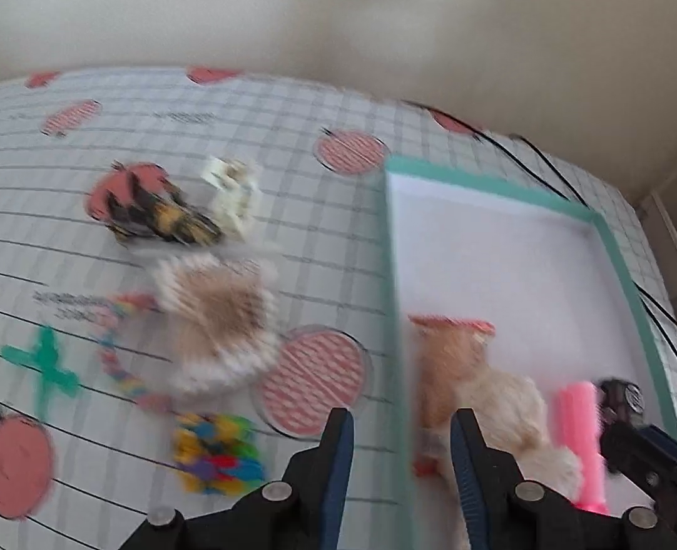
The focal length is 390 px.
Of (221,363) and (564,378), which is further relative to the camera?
(564,378)

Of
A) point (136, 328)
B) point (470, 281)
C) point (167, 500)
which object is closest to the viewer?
point (167, 500)

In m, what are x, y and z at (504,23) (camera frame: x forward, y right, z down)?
(0.387, 0.195, -0.336)

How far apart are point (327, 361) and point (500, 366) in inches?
4.46

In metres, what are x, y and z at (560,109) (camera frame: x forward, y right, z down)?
(0.472, 0.320, -0.263)

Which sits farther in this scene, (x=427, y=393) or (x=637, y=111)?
(x=637, y=111)

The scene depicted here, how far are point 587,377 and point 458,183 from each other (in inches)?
7.48

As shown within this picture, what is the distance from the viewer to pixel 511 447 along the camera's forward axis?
0.17m

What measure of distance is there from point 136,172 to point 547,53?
510 mm

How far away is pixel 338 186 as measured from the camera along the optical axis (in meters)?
0.30

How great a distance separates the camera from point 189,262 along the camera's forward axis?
0.20 m

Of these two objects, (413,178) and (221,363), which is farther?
(413,178)

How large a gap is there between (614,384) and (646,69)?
0.47 meters

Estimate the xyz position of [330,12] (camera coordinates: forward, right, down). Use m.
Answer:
(0.399, -0.025, -0.329)

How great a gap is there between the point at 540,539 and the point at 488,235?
0.911 ft

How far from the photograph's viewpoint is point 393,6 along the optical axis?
389mm

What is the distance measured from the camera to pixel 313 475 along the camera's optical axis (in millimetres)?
80

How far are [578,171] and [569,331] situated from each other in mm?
276

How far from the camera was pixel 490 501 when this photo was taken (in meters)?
0.07

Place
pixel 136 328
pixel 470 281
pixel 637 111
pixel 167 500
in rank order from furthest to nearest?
pixel 637 111 > pixel 470 281 > pixel 136 328 > pixel 167 500

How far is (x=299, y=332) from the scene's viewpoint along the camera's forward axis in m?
0.23

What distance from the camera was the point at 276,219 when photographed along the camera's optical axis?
27.6cm

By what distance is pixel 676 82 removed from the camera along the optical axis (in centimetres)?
34.1
